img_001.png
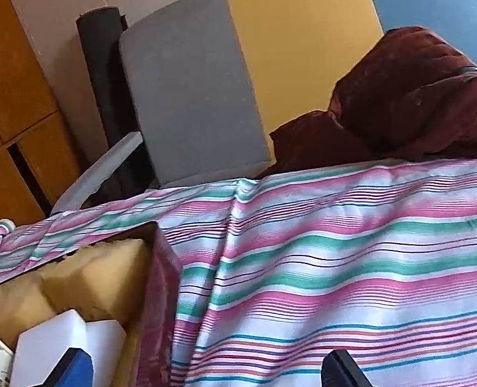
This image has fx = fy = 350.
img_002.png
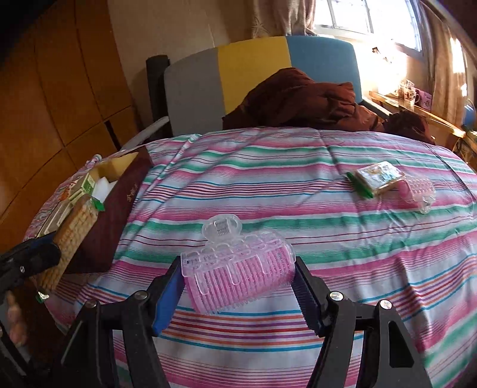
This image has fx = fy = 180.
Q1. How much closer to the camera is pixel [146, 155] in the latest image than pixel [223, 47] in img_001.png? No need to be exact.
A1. 23 in

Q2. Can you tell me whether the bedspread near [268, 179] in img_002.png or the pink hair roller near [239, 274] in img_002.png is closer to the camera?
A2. the pink hair roller

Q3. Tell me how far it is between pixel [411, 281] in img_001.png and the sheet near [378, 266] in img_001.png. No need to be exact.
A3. 1 in

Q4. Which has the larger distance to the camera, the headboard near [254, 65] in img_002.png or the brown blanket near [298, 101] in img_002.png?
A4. the headboard

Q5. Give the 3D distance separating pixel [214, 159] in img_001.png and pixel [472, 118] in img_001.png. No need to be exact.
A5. 31 in

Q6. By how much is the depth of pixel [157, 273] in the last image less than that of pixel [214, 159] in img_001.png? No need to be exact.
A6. 34 in

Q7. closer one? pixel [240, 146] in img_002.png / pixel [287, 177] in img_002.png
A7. pixel [287, 177] in img_002.png

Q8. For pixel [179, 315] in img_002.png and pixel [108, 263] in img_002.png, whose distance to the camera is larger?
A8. pixel [108, 263] in img_002.png

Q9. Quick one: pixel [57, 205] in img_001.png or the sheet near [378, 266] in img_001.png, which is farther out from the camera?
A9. pixel [57, 205] in img_001.png

